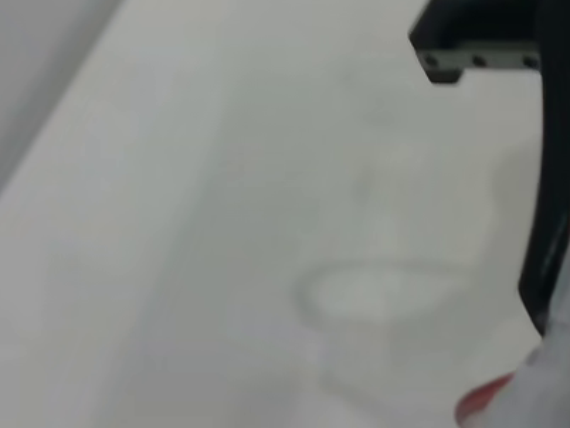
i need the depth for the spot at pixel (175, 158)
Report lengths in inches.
16.2 inches

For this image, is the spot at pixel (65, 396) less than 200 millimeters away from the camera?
no

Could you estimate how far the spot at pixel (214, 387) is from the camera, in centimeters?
32.5 centimeters

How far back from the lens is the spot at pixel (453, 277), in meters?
0.358 meters

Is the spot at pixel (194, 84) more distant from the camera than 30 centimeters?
yes

